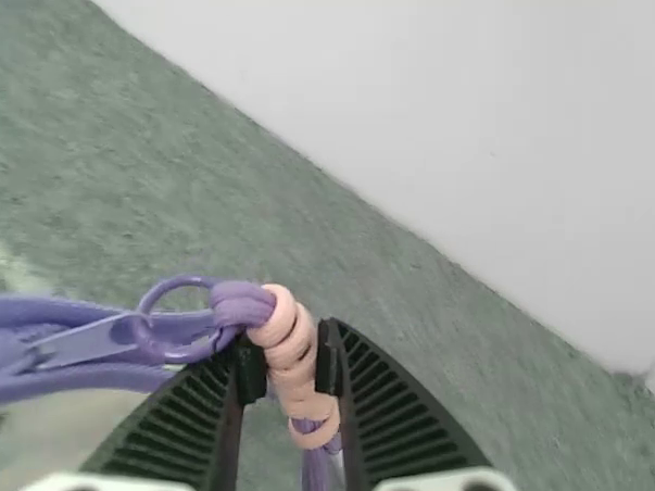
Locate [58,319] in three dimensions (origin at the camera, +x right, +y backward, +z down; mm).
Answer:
(-67, -123, 18)

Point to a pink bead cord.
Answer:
(290, 351)

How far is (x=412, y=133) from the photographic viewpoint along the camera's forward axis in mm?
461

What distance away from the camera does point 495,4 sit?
0.368 meters

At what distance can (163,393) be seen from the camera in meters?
0.094

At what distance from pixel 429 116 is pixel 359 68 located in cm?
7.7

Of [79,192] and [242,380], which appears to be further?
[79,192]

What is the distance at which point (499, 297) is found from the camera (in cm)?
53.6

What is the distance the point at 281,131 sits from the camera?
506mm

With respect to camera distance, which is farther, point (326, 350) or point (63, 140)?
point (63, 140)

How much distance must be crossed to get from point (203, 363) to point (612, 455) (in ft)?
1.715

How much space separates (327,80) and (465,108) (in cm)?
12.8

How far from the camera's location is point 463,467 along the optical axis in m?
0.079

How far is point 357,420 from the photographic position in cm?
9.3

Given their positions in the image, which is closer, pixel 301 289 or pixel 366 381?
pixel 366 381

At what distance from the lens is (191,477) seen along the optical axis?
7.7 cm

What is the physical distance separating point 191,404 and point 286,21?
405 millimetres

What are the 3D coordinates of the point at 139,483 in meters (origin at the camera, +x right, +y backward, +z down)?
(-0.028, -0.073, 0.035)
